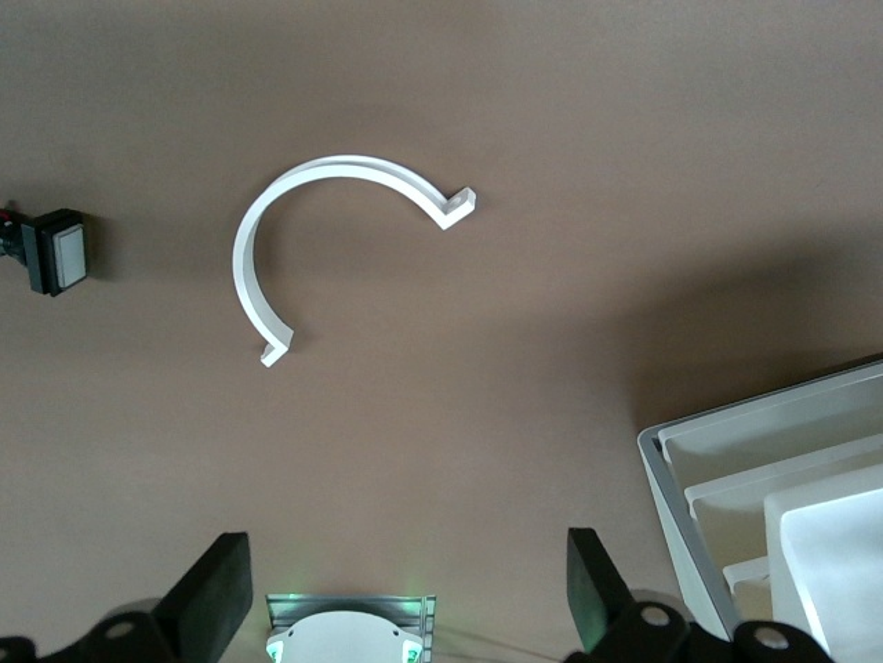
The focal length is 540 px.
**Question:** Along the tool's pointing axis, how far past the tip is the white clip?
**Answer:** approx. 17.7cm

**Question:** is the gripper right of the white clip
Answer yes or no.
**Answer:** yes

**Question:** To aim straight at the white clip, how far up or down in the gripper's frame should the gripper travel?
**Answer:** 14.9cm up

